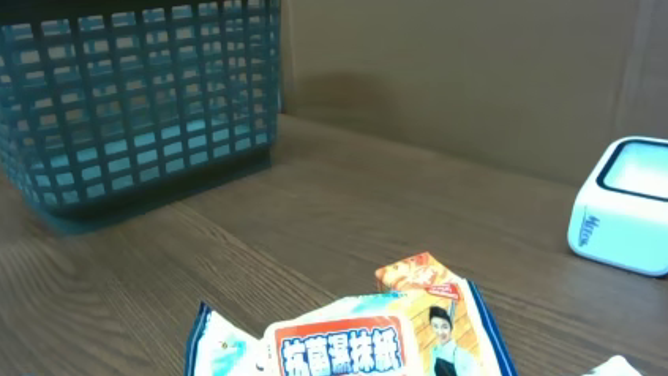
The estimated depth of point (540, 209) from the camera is 61 centimetres.
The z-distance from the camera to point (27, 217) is 65 centimetres.
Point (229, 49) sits 66 centimetres from the camera.
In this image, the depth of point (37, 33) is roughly 49 centimetres.
